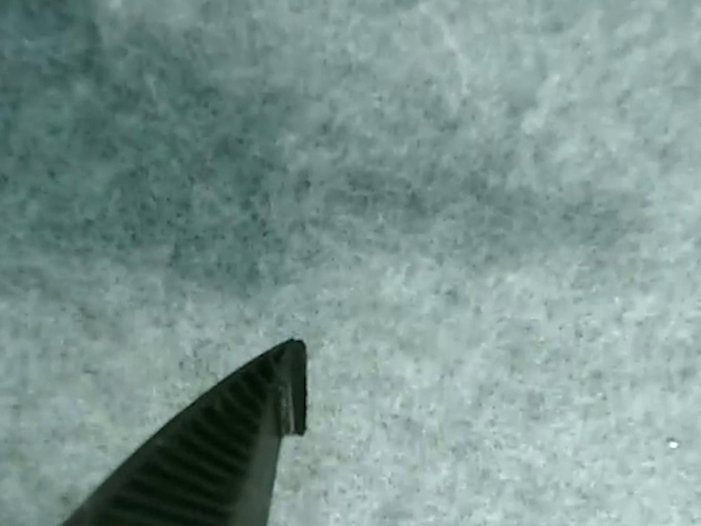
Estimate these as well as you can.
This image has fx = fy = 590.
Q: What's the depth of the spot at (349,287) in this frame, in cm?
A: About 13.5 centimetres.
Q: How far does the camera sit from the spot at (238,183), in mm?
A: About 128 millimetres.
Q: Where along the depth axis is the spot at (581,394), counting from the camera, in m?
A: About 0.144 metres.
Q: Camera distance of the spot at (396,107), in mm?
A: About 123 millimetres.
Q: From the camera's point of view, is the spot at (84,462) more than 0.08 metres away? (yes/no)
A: Yes.
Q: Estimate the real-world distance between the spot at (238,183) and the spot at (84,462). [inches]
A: About 3.2 inches.
